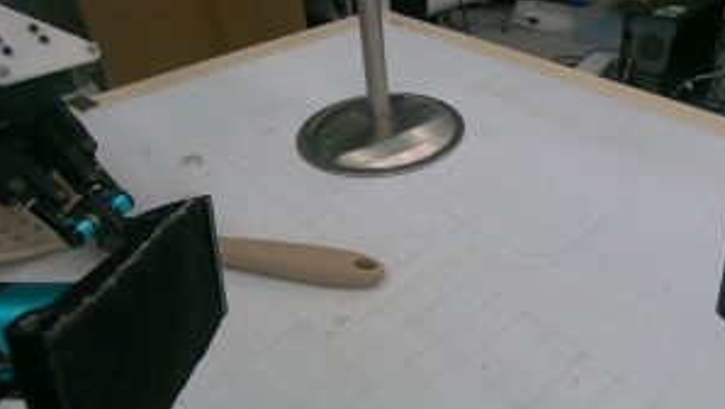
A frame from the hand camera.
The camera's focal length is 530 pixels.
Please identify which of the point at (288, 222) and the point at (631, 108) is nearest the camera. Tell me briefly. Closer: the point at (288, 222)
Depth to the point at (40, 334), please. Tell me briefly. Close to 2.2 inches.
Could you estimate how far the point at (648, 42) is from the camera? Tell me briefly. Looks like 59.8 inches.
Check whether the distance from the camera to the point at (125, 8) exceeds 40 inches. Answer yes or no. Yes.
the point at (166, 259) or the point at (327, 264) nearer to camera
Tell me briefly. Going with the point at (166, 259).
